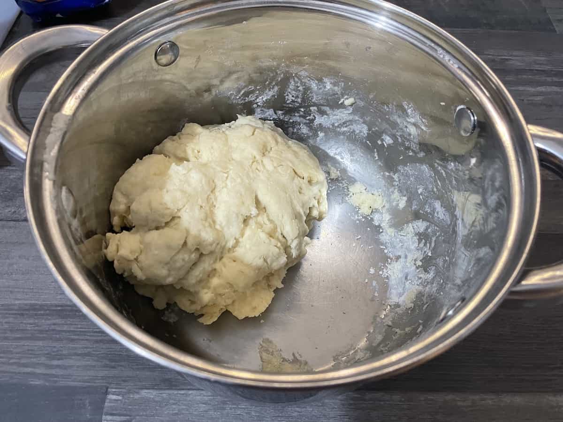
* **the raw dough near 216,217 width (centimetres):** 11
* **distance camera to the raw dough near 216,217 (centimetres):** 30
